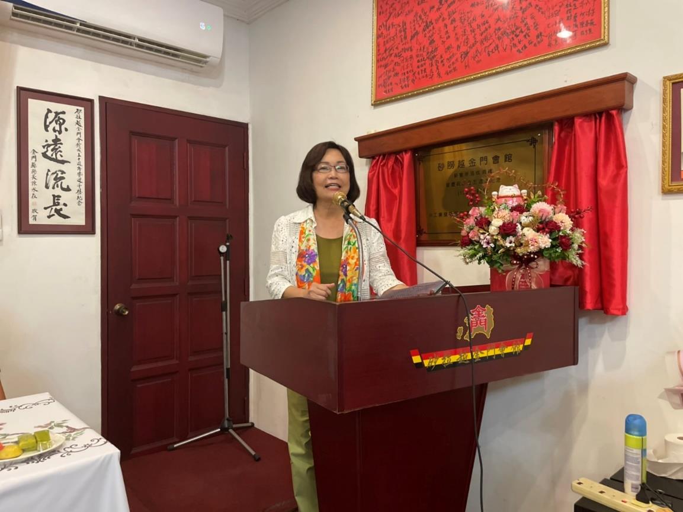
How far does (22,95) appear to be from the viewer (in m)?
2.67

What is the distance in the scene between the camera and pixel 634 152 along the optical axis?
177 centimetres

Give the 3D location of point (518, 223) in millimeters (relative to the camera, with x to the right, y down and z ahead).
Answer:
(576, -107, 1633)

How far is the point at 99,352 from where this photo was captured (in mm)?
2969

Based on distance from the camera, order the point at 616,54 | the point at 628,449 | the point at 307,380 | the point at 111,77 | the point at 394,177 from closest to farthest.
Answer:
1. the point at 307,380
2. the point at 628,449
3. the point at 616,54
4. the point at 394,177
5. the point at 111,77

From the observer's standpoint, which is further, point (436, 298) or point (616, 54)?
point (616, 54)

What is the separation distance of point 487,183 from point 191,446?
2450 millimetres

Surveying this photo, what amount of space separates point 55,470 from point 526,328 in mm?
1276

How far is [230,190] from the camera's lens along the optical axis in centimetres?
346

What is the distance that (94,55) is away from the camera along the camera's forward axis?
2916mm

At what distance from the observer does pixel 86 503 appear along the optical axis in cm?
127

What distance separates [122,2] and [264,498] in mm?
2764

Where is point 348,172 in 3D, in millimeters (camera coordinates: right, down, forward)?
(30, -346, 2090)

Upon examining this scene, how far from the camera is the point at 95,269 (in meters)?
2.94

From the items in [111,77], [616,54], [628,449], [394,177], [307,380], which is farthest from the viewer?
[111,77]

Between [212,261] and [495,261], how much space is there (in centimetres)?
217

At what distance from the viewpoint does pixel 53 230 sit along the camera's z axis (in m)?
2.78

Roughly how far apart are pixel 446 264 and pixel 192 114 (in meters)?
2.00

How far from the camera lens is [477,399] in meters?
1.73

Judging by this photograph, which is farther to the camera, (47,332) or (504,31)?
(47,332)

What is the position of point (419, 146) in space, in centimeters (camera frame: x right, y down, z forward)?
(37, -51, 235)

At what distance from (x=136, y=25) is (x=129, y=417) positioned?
2.29m

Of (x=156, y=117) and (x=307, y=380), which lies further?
(x=156, y=117)
